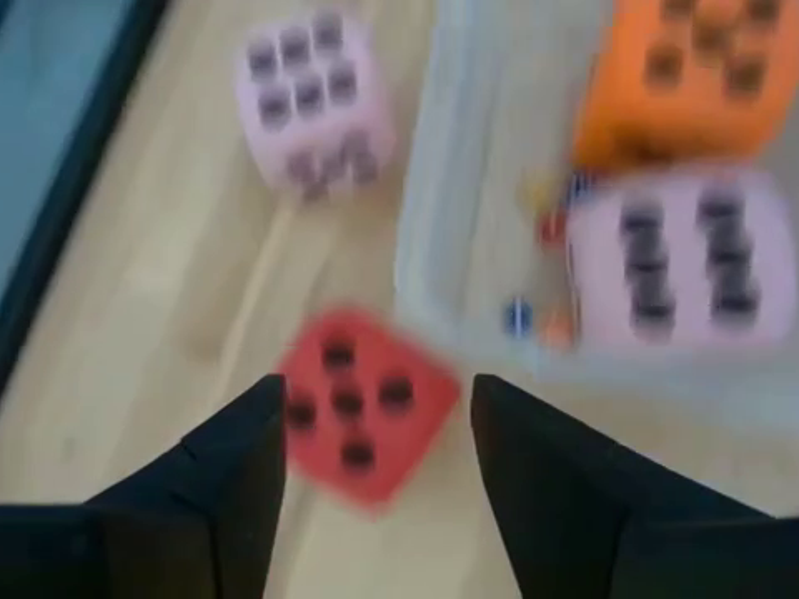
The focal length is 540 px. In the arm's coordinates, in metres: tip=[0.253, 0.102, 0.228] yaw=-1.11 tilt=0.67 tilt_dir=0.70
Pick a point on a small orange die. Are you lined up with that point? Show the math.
Small orange die: pixel (703, 59)
Spot straight below the gripper: (405, 439)
Offset right in the picture: about 0.144 m
Offset up in the picture: about 0.165 m
Picture right, in the arm's axes = (cos(yaw), sin(yaw)) = (cos(-1.11), sin(-1.11)) = (0.445, -0.896)
Picture up, in the arm's axes = (-sin(yaw), cos(yaw)) = (0.896, 0.445)
Move = offset right * picture right + offset up * picture up = 0.144 * (0.445, -0.896) + 0.165 * (0.896, 0.445) = (0.212, -0.056) m
Goal = tip + move = (0.253, 0.102) + (0.212, -0.056) = (0.465, 0.046) m
Distance to move = sqrt(0.212^2 + (-0.056)^2) = 0.219 m
Lined up (within 0.02 m)? 0.219 >= 0.02, so no
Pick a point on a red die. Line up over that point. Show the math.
Red die: pixel (373, 393)
Spot straight below the gripper: (405, 439)
Offset right in the picture: about -0.013 m
Offset up in the picture: about 0.020 m
Picture right, in the arm's axes = (cos(yaw), sin(yaw)) = (cos(-1.11), sin(-1.11)) = (0.445, -0.896)
Picture up, in the arm's axes = (-sin(yaw), cos(yaw)) = (0.896, 0.445)
Move = offset right * picture right + offset up * picture up = -0.013 * (0.445, -0.896) + 0.020 * (0.896, 0.445) = (0.012, 0.021) m
Goal = tip + move = (0.253, 0.102) + (0.012, 0.021) = (0.265, 0.123) m
Distance to move = sqrt(0.012^2 + 0.021^2) = 0.024 m
Lined up before the move (within 0.02 m)? 0.024 >= 0.02, so no
